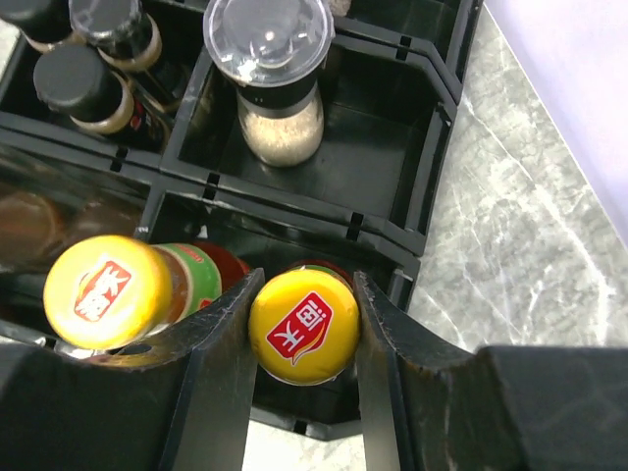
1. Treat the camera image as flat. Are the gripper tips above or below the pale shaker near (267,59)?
below
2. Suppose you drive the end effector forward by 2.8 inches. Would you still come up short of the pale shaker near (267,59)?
yes
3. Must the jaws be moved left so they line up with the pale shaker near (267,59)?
yes
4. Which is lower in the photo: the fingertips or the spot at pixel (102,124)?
the fingertips
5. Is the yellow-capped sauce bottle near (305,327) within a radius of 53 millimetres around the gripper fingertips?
yes
